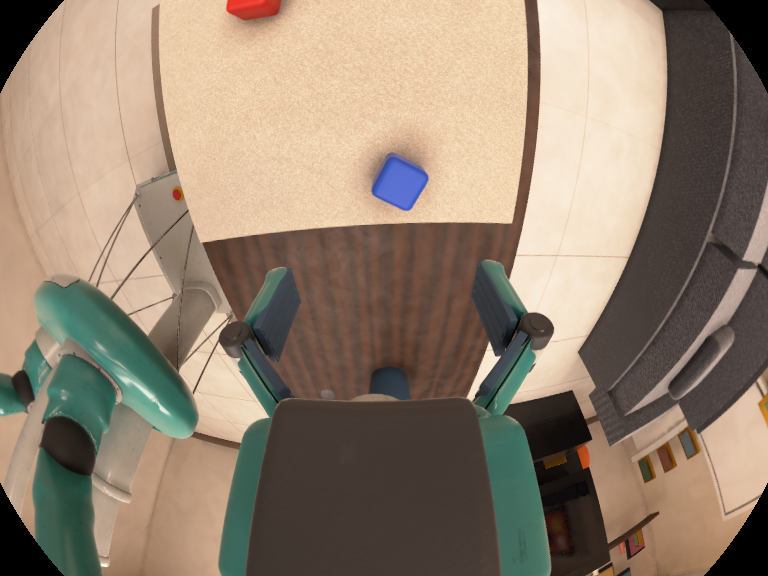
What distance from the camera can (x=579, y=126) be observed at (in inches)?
24.03

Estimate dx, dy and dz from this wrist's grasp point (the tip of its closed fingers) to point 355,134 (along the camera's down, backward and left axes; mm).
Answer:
(-174, -127, 33)

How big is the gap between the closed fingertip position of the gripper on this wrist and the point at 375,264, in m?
0.335

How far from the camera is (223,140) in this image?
0.251m

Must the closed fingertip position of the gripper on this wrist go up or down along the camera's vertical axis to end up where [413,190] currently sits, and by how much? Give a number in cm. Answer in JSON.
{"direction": "up", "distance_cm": 9.9}

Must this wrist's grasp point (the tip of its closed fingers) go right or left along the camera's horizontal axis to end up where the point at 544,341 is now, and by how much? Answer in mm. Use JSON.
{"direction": "right", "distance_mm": 61}

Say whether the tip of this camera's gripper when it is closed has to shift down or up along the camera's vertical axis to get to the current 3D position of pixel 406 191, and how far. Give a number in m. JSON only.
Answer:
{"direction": "up", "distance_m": 0.098}

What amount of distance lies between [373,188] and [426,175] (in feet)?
0.189

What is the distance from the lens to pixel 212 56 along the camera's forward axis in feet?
0.579

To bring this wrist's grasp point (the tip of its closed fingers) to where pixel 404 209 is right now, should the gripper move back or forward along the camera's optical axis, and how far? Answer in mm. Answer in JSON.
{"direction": "forward", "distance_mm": 137}

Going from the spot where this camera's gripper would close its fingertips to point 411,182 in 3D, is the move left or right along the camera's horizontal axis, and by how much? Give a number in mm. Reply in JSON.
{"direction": "right", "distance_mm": 28}

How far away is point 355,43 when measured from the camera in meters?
0.193

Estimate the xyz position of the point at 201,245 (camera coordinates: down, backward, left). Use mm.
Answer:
(-130, -649, 557)

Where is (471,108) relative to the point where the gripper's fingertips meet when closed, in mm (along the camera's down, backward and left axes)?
(-206, -104, -102)

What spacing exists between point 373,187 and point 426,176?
0.057 meters

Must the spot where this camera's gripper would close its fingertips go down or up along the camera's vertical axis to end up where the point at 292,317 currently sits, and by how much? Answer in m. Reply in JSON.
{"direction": "down", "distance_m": 0.019}

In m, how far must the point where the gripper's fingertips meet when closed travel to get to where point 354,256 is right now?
0.330

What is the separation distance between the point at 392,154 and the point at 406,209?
0.063m

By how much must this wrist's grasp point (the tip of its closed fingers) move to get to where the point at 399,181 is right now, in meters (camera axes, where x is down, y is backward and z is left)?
(-0.106, -0.116, -0.016)

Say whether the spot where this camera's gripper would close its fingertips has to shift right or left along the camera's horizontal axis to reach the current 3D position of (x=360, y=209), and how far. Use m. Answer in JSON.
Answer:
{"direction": "left", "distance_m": 0.030}
